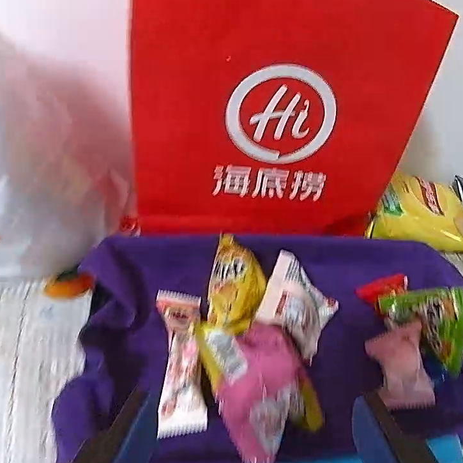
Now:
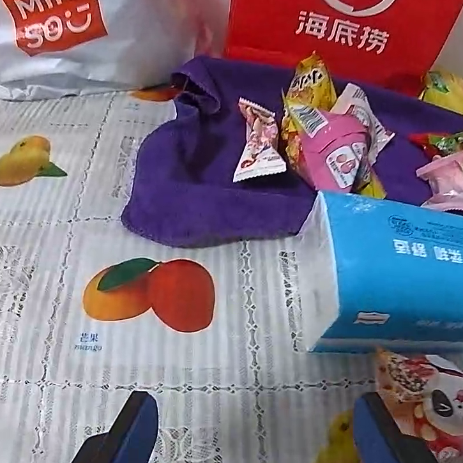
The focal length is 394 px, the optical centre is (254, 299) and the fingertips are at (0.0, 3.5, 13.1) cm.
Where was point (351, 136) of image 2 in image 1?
[276, 381]
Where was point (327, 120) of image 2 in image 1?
[246, 361]
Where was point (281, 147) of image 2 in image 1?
[203, 377]
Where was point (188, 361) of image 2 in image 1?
out of view
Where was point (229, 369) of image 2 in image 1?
out of view
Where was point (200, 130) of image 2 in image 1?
[111, 376]
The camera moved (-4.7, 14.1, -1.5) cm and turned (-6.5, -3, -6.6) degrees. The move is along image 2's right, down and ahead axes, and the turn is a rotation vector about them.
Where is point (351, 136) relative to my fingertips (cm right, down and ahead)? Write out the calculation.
Match in image 1: (276, 381)
Lens distortion: too large to triangulate
Depth ≈ 25.5 cm
Right of the camera ≈ 6.8 cm
Down from the camera ≈ -11.5 cm
From the fingertips = (right, down, depth) - fingertips = (6.8, -11.5, 25.5) - (0.0, 3.5, 13.1) = (6.8, -15.0, 12.4) cm
Is that point where the fingertips would close? no
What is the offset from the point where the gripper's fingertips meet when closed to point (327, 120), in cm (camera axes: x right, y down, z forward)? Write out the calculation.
Match in image 1: (246, 361)
Lens distortion: too large to triangulate
Depth ≈ 25.8 cm
Right of the camera ≈ 5.2 cm
Down from the camera ≈ -12.9 cm
From the fingertips = (right, down, depth) - fingertips = (5.2, -12.9, 25.8) - (0.0, 3.5, 13.1) = (5.2, -16.4, 12.7) cm
Is that point where the fingertips would close? no
